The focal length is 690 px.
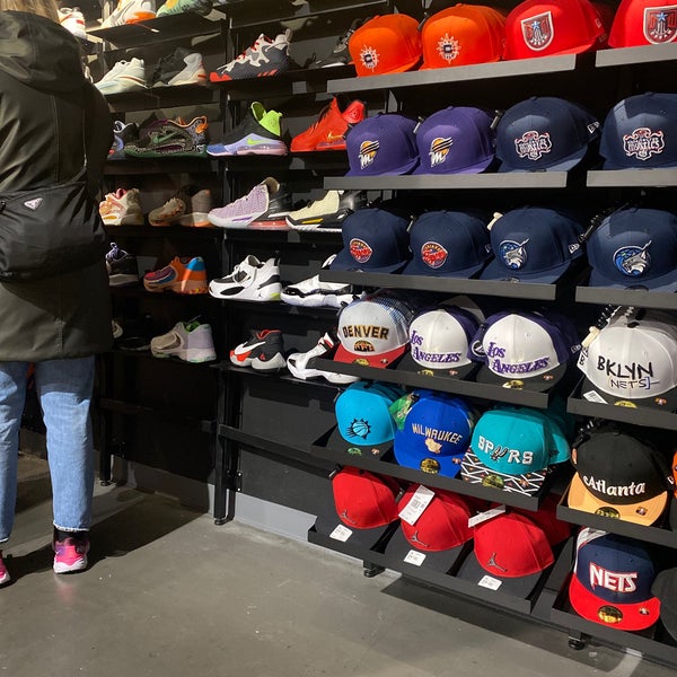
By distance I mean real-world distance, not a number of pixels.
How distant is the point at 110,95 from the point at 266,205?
3.35 ft

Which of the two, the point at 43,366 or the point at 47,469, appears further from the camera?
the point at 47,469

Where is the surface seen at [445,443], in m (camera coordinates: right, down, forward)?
(0.32, 0.32, 2.10)

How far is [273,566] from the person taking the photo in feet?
8.57

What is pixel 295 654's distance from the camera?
6.84 feet

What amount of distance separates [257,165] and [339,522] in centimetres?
140

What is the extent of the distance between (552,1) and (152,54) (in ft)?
6.83

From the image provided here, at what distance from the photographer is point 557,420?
6.73 ft

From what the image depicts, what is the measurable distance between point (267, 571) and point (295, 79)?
72.3 inches

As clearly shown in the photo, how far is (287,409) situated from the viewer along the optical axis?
2.97m

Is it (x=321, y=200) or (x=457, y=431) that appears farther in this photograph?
(x=321, y=200)

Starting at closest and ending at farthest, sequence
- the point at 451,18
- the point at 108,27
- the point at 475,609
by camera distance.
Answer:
the point at 451,18, the point at 475,609, the point at 108,27

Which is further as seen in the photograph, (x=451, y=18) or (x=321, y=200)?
(x=321, y=200)

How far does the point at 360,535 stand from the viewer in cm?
231

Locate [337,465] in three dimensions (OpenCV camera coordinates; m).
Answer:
(0.00, 0.45, 2.48)

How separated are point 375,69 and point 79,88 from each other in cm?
99

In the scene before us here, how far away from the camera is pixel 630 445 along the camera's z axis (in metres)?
1.82

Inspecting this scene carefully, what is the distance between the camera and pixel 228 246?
2.88 metres

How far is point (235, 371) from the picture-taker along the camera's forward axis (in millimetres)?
2857

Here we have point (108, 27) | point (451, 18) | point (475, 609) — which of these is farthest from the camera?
point (108, 27)

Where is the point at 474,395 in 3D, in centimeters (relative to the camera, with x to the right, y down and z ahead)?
(39, 16, 199)

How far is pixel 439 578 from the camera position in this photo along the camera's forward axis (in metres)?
2.13

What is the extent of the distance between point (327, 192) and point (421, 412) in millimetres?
999
